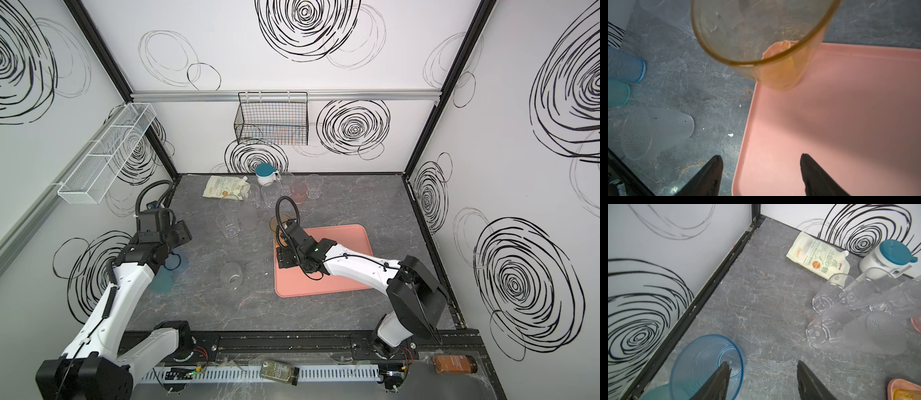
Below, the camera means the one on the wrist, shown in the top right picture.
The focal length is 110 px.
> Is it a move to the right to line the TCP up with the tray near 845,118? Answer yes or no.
Yes
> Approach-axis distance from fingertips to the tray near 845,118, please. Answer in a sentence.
Along where the gripper points, the separation between its tips and the tray near 845,118 is 6.3 centimeters.
